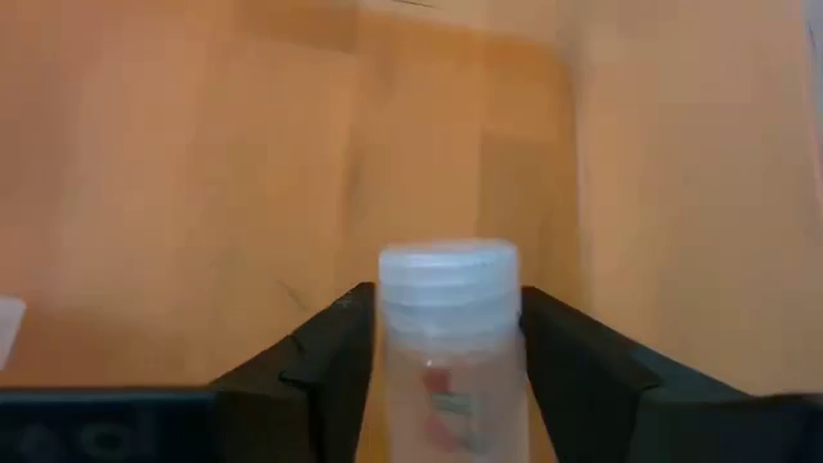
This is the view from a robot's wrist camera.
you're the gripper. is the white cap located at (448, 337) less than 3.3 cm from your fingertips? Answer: Yes.
